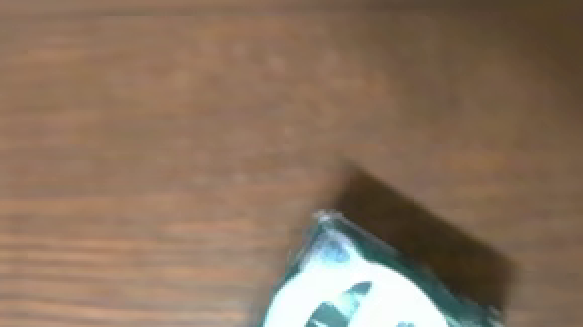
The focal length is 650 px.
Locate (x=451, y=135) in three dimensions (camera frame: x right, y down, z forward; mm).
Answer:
(53, -10, 217)

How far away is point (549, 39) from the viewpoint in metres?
0.21

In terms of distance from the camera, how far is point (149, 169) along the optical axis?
0.24m

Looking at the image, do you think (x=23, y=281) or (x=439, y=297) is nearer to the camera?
(x=439, y=297)

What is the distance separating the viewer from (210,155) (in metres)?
0.23

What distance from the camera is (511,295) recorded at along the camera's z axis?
0.694ft

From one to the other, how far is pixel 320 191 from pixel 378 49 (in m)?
0.05

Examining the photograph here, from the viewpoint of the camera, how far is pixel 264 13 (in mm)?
232

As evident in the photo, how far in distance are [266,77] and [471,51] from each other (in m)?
0.07

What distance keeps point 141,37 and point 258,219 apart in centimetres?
8.1

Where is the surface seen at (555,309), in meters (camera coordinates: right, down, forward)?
(0.083, 0.045, 0.208)

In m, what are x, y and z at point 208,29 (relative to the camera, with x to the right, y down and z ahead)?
(-0.031, -0.050, 0.236)

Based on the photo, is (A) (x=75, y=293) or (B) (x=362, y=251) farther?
(A) (x=75, y=293)

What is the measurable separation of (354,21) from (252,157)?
60 mm

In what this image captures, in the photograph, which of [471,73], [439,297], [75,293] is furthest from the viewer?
[75,293]

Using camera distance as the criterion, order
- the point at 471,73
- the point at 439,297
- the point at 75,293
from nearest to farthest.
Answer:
the point at 439,297, the point at 471,73, the point at 75,293

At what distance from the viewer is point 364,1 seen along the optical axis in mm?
225

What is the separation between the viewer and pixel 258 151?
23.1cm

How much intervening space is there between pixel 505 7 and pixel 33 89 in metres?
0.18

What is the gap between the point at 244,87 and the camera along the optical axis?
233 millimetres

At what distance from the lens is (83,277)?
9.54 inches

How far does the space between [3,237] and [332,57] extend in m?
0.14
